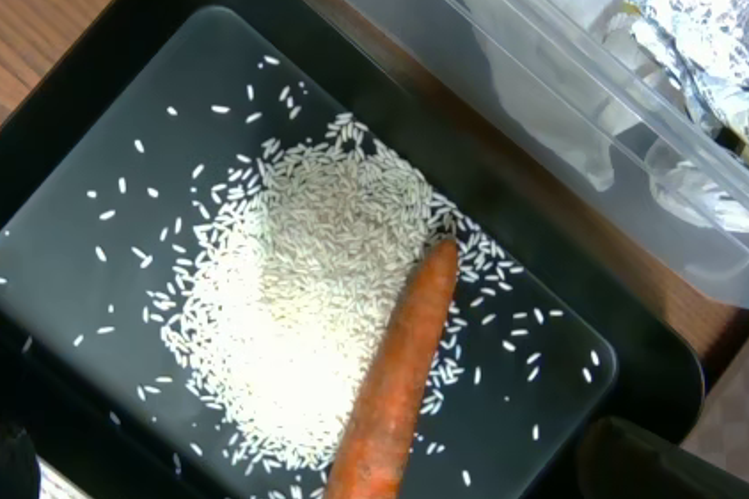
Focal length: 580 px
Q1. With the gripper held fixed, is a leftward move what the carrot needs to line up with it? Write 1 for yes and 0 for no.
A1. 1

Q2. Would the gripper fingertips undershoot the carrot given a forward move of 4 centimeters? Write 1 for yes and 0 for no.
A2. 1

